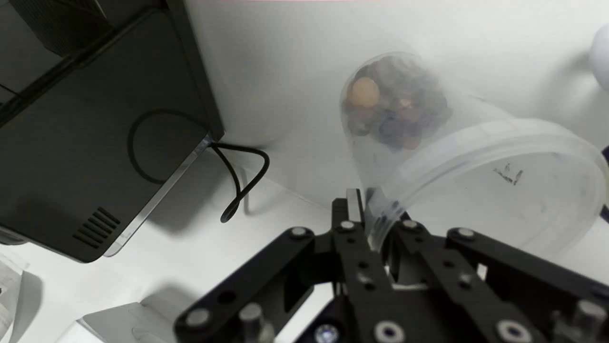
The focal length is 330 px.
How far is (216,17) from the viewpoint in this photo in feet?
1.019

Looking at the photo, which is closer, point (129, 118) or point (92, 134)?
point (92, 134)

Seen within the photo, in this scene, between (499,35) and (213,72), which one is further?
(213,72)

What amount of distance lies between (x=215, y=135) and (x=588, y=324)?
446 millimetres

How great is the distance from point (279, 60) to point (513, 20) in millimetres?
191

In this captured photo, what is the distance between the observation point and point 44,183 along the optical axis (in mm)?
260

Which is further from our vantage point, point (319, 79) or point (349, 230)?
point (319, 79)

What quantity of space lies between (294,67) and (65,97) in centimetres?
18.9

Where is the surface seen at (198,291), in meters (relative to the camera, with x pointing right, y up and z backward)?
(-0.146, -0.173, -0.467)

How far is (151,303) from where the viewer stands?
461 mm

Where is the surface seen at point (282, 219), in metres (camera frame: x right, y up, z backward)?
(-0.027, -0.077, -0.518)

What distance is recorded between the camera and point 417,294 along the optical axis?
9.3 centimetres

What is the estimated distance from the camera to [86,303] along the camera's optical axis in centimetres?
46.1

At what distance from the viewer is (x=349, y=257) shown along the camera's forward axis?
0.103 meters

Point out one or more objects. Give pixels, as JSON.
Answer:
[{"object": "transparent cup", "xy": [481, 126]}]

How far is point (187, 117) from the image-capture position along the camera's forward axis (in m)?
0.393

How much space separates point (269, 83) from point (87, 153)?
184 millimetres

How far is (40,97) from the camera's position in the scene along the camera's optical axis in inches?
8.99
